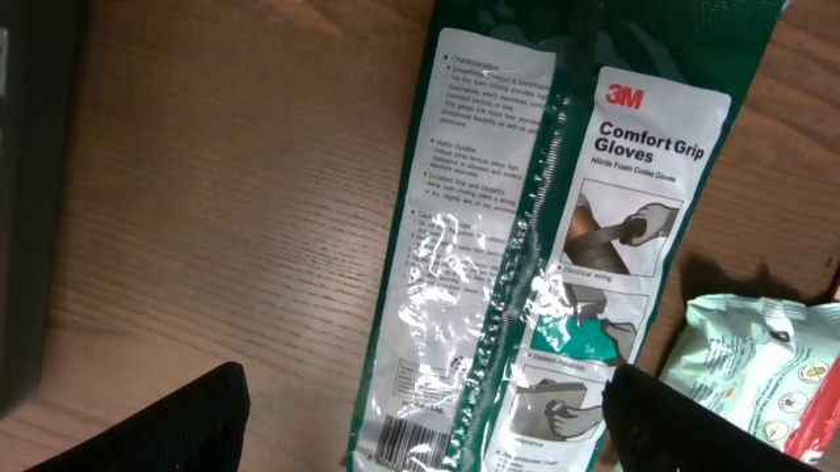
Suppose the barcode stays put and the package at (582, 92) gets nudged toward it. Seen from the camera, does the package slide right or left?
Answer:
left
If every pixel's x is replaced by image width minus x, does the package then sit to the left or right of the barcode?
Answer:
left
